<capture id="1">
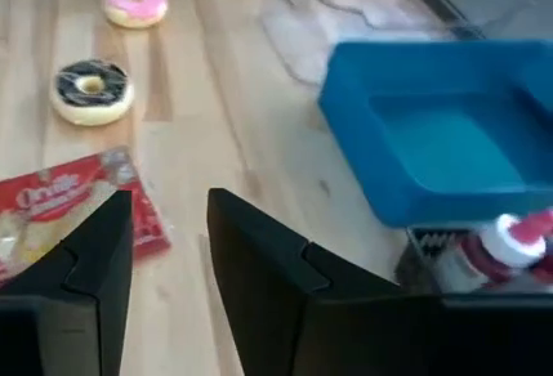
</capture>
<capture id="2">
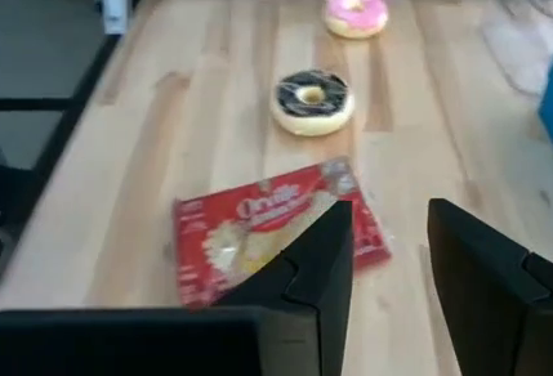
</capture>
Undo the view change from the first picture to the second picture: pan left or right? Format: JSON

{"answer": "right"}

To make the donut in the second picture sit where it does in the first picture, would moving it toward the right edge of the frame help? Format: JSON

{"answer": "no"}

